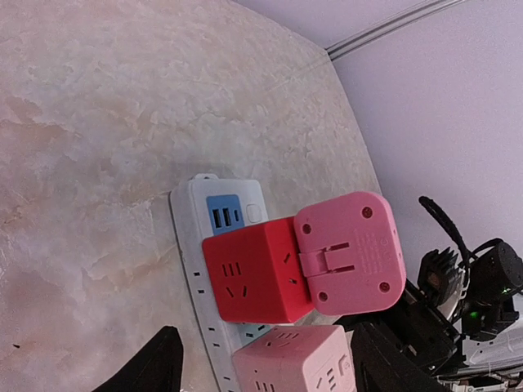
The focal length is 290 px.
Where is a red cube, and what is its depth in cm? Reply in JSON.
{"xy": [258, 283], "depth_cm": 15.9}
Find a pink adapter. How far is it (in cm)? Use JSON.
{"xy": [351, 259], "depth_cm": 14.4}
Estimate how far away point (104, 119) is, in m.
0.186
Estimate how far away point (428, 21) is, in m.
0.557
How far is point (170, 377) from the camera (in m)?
0.080
